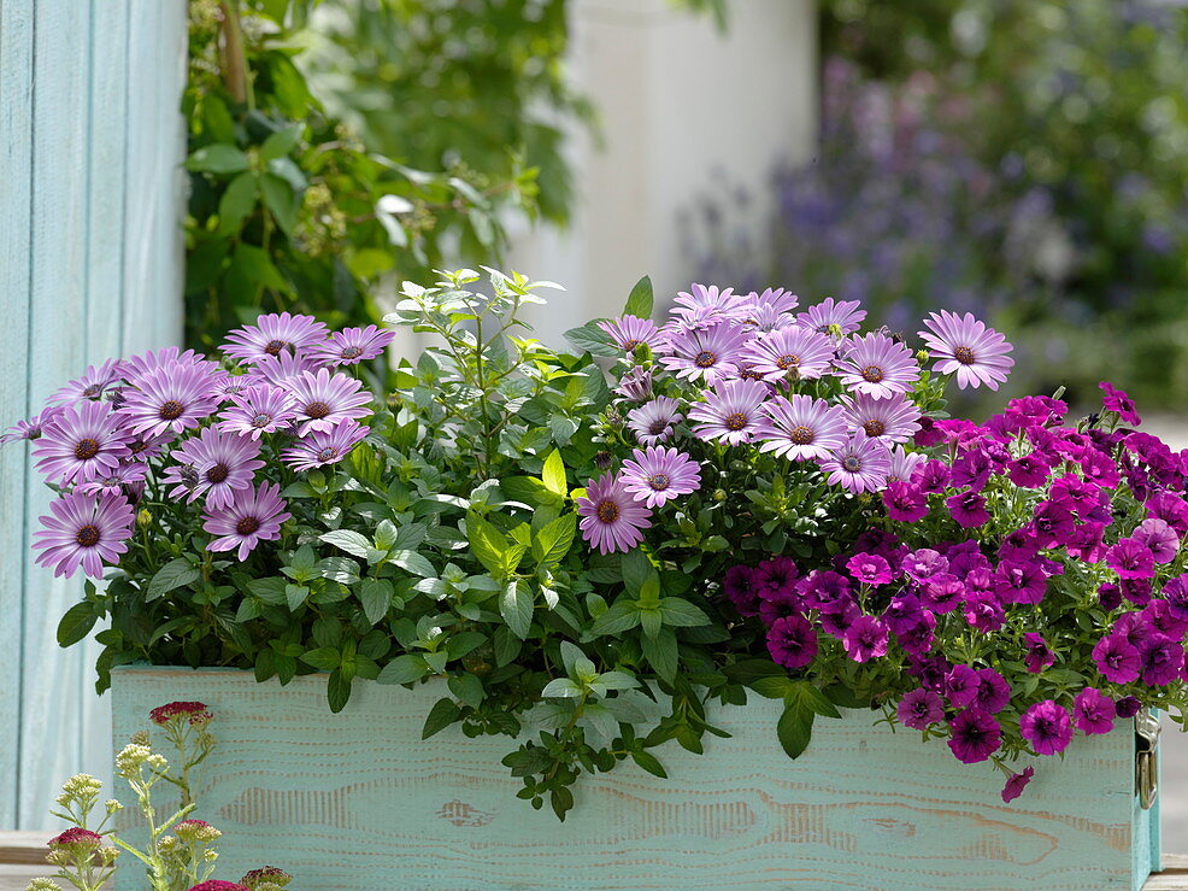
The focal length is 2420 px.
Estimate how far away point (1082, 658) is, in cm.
146.8
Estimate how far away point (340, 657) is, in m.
1.500
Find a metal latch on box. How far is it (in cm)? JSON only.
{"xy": [1148, 758], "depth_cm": 150.1}
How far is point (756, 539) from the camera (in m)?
1.497
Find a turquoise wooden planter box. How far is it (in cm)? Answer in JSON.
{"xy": [637, 819], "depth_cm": 151.0}
